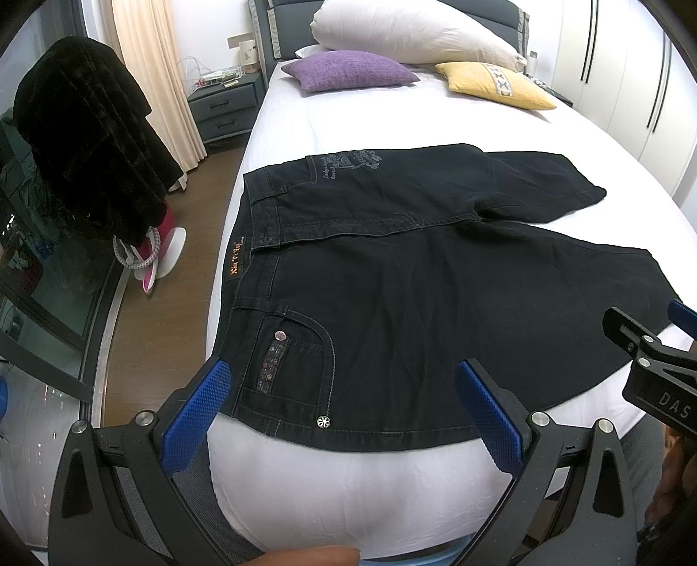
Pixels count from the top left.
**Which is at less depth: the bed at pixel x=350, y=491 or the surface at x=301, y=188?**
The bed at pixel x=350, y=491.

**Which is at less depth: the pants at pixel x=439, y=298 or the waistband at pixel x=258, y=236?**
The pants.

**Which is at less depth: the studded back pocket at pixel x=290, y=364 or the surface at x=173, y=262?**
The studded back pocket at pixel x=290, y=364.

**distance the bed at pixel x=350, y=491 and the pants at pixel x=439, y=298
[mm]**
204 millimetres.

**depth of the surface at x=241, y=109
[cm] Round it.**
140 centimetres.

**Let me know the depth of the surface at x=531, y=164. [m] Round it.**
0.44 metres.

